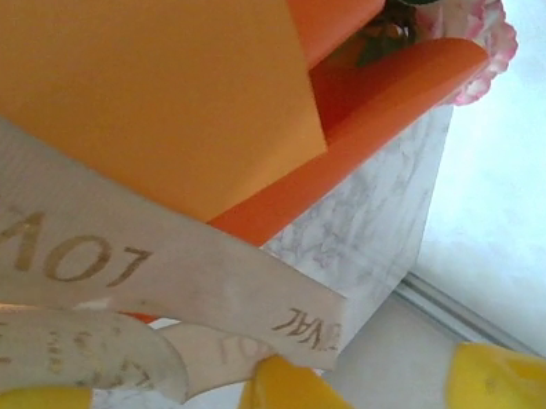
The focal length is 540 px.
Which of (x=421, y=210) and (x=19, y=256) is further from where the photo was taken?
(x=421, y=210)

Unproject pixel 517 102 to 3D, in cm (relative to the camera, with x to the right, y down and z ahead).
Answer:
(19.6, -8.2, 43.4)

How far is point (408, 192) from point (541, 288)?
0.190 m

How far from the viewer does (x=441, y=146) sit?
0.516 metres

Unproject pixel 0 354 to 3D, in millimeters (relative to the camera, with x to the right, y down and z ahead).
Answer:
(-36, 20, 71)

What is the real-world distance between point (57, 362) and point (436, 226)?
1.910ft

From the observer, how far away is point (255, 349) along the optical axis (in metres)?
0.182

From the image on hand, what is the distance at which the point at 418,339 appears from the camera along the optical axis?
27.35 inches

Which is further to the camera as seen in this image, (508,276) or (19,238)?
(508,276)

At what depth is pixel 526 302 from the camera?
0.598 m

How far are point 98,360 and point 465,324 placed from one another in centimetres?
66.0

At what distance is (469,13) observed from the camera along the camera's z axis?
8.60 inches

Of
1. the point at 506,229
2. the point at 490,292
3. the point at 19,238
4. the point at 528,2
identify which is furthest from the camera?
the point at 490,292

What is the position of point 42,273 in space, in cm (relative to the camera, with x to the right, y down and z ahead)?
(-3.3, 1.0, 7.6)

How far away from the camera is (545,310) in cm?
58.2

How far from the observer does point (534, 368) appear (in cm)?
8.0

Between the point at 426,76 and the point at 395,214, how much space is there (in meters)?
0.339

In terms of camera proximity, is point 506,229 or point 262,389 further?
point 506,229

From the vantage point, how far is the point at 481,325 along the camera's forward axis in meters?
0.671

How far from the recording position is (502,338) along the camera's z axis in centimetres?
66.2

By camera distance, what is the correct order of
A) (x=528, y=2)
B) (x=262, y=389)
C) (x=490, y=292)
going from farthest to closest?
1. (x=490, y=292)
2. (x=528, y=2)
3. (x=262, y=389)

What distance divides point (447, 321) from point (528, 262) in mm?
169

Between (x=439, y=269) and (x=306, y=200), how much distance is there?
563mm
